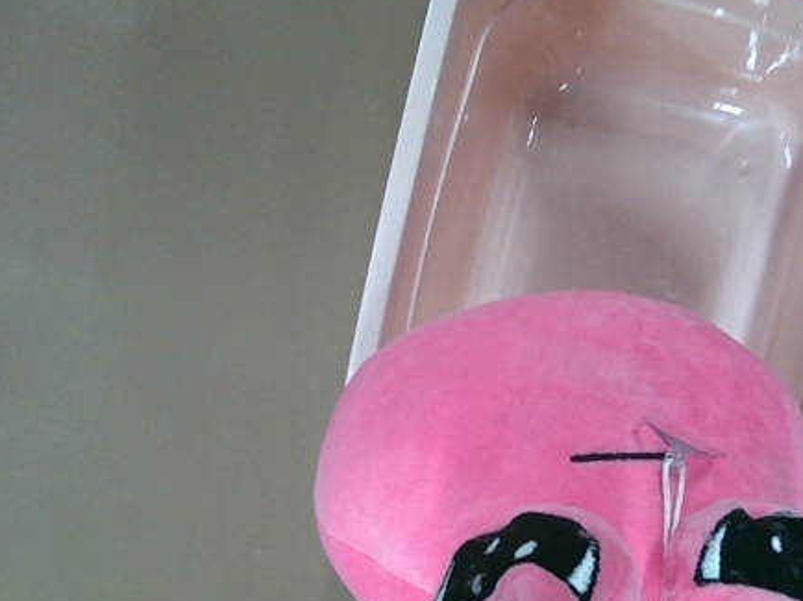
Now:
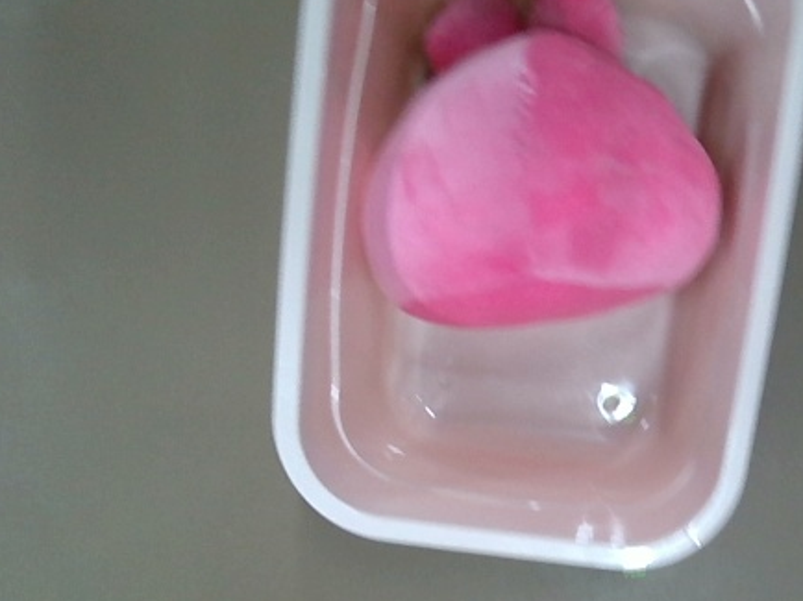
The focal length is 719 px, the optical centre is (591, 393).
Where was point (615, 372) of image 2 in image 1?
hidden
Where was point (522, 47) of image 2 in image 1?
moved
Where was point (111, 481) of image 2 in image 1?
[151, 487]
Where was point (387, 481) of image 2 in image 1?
hidden
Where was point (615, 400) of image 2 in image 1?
hidden
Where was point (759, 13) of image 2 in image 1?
out of view
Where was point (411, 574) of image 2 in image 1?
out of view
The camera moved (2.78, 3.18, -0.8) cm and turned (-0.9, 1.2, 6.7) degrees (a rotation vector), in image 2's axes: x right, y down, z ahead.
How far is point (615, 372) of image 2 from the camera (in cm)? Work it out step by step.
Match in image 1: hidden, so can't triangulate
Depth ~ 47.8 cm
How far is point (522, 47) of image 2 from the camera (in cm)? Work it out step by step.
Match in image 1: it moved, so can't triangulate
Depth ~ 34.7 cm
